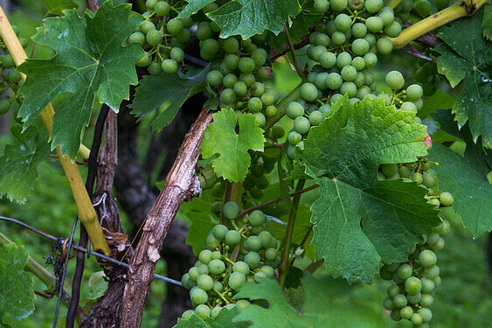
- What's the span of the serrated grape leaf near (358, 190) along its longest direction?
(a) 12 cm
(b) 7 cm
- (a) 12 cm
- Calculate the distance from the green grape cluster near (346, 34) to the serrated grape leaf near (358, 190).
(a) 25 cm
(b) 12 cm
- (b) 12 cm
